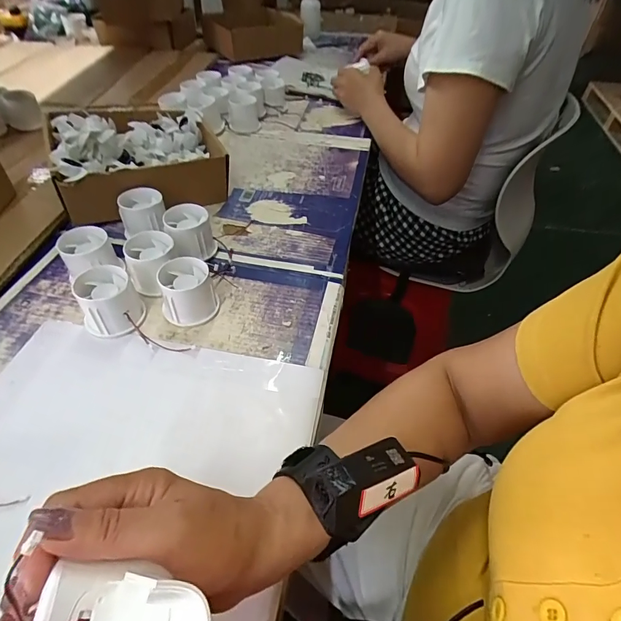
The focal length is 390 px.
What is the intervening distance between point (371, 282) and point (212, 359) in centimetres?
61.7

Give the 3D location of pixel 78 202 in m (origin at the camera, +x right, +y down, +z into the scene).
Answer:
(-0.280, -0.130, 0.470)

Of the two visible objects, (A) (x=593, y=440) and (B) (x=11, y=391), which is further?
(B) (x=11, y=391)

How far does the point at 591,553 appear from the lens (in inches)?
7.21

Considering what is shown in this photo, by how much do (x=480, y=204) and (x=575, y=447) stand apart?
605 millimetres

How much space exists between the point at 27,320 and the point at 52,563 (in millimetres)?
319

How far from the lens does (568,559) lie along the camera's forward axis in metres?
0.189

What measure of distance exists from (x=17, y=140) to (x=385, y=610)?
0.900m

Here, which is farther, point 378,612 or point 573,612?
point 378,612

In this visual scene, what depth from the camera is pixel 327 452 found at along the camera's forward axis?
0.866 feet

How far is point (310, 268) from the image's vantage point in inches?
18.59

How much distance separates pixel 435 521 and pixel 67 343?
16.07 inches

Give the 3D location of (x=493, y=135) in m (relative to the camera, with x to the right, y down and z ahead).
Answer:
(0.291, -0.278, 0.622)

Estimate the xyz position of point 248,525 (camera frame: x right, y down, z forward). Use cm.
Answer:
(-3.3, 11.3, 20.5)

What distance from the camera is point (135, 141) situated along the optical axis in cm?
57.5

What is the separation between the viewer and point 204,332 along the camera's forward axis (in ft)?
1.318

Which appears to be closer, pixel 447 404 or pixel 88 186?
pixel 447 404

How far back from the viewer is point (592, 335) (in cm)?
22.3

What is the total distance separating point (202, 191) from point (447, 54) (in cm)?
38.0

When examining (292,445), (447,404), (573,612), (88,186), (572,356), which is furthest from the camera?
(88,186)

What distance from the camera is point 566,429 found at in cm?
22.0

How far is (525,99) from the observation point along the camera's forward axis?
1.896 ft

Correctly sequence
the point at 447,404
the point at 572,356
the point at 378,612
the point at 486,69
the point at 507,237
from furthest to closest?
the point at 507,237, the point at 486,69, the point at 378,612, the point at 447,404, the point at 572,356
